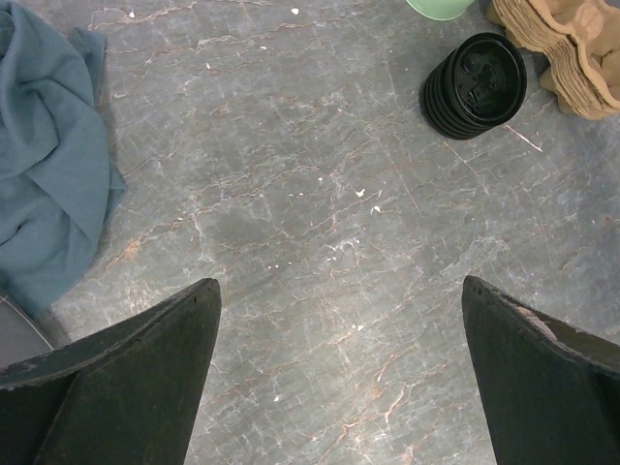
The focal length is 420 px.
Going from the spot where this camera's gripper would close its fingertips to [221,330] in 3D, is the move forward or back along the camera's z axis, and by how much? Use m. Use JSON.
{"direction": "forward", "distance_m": 0.262}

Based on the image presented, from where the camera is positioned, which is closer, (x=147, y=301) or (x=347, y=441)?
(x=147, y=301)

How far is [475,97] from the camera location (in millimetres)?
415

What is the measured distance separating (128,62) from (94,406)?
1.303 feet

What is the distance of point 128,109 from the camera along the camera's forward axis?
0.400 m

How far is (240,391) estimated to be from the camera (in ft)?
1.354

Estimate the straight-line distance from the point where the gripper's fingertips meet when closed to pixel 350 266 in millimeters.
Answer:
297

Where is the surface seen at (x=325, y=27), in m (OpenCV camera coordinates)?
(0.017, -0.220, 0.448)

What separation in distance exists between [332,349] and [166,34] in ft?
1.151

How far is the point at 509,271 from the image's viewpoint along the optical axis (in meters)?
0.490

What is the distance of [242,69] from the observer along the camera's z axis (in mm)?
426

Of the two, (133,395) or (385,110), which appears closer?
(133,395)

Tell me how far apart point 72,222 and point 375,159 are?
292mm

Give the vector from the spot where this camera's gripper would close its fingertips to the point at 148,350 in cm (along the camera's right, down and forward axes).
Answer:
(-4.7, 0.8, -5.1)

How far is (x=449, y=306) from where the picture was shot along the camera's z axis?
1.538ft

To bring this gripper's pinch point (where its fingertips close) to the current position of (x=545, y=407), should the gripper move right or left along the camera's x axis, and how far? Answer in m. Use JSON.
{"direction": "right", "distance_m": 0.039}

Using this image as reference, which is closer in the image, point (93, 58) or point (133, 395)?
point (133, 395)

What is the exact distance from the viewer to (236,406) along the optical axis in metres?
0.411

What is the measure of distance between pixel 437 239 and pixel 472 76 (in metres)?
0.178

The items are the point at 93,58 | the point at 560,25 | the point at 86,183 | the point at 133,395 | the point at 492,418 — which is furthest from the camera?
the point at 560,25

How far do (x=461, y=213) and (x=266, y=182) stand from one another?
228 millimetres

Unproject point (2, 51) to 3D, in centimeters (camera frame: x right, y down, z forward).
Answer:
(-21.7, -12.8, 31.5)

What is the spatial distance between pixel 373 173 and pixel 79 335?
0.320 m

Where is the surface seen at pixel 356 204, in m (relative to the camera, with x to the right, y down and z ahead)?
(0.050, -0.030, 0.448)

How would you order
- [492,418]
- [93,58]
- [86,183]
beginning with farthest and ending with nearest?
[93,58]
[86,183]
[492,418]

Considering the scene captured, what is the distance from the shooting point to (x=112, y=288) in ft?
1.282

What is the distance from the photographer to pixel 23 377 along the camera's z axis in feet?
0.238
